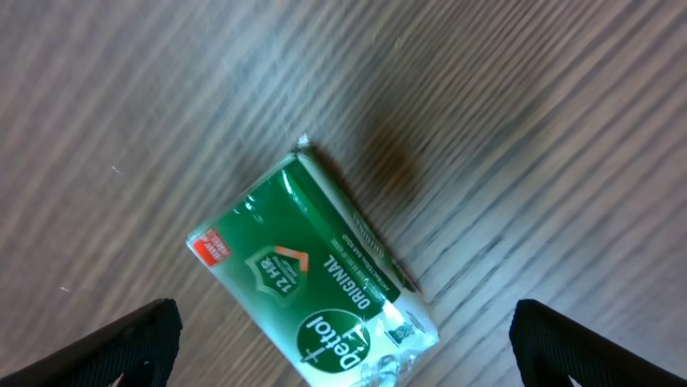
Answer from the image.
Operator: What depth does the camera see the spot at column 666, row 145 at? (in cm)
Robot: The distance from the camera to the spot at column 666, row 145 is 13.3 cm.
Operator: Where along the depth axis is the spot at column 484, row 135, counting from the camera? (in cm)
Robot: The camera sees the spot at column 484, row 135 at a depth of 13.4 cm.
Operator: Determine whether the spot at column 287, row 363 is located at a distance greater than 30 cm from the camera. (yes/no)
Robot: no
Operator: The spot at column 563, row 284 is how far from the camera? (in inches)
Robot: The spot at column 563, row 284 appears at a camera distance of 5.8 in.
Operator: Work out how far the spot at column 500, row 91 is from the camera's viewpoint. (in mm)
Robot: The spot at column 500, row 91 has a depth from the camera of 130 mm.
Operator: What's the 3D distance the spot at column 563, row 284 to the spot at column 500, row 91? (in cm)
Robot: The Euclidean distance from the spot at column 563, row 284 to the spot at column 500, row 91 measures 8.7 cm.
